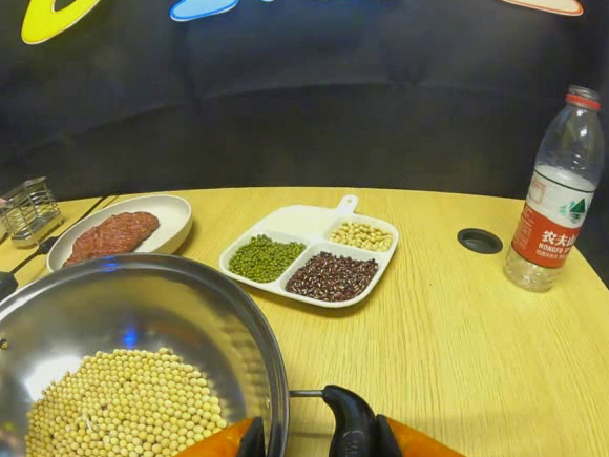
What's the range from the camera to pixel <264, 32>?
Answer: approx. 44.7cm
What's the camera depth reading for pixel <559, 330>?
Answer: approx. 23.1cm
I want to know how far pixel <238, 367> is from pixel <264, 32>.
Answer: approx. 52.0cm
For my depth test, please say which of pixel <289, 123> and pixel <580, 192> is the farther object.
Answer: pixel <289, 123>
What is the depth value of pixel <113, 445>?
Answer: approx. 15.0cm
